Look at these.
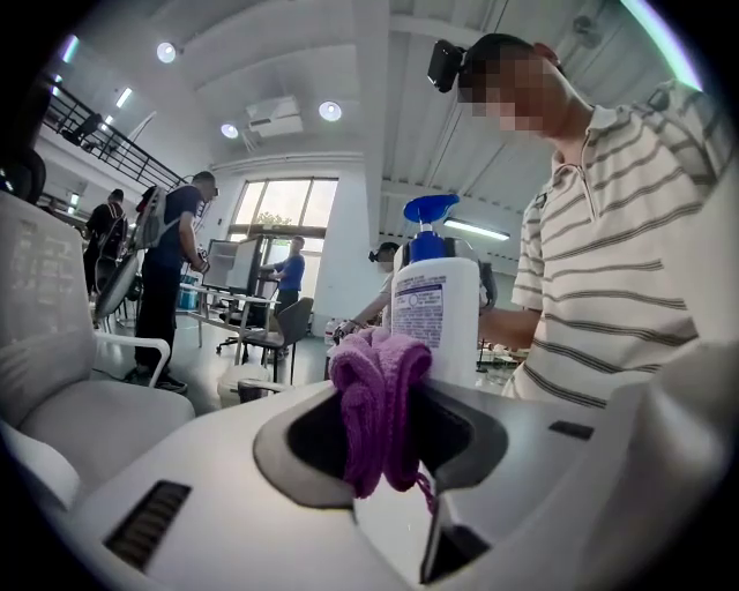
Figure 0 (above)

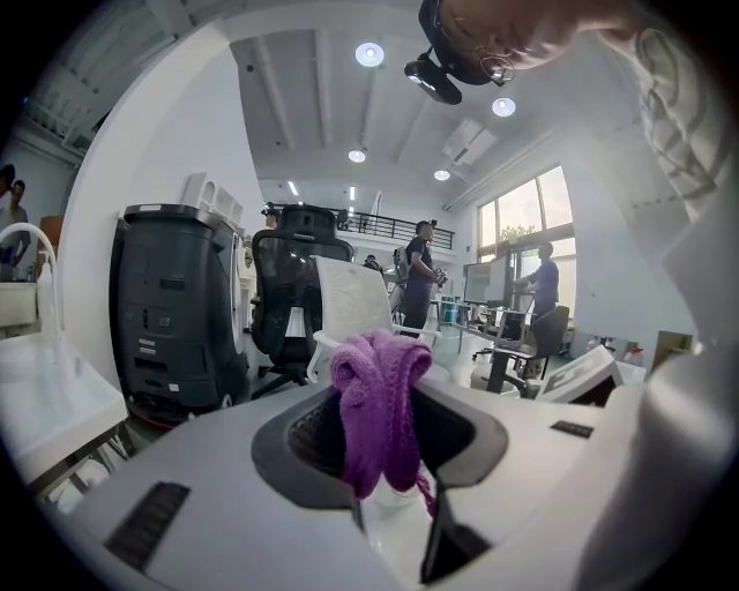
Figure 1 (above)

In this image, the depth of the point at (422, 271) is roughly one hundred sixty-five centimetres.
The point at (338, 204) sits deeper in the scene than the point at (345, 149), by one hundred fifty-four centimetres.
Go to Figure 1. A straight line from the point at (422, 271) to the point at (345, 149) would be six hundred seven centimetres long.
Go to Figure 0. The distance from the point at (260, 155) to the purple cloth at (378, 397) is six hundred forty-four centimetres.
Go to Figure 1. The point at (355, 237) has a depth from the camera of five hundred seventy-nine centimetres.
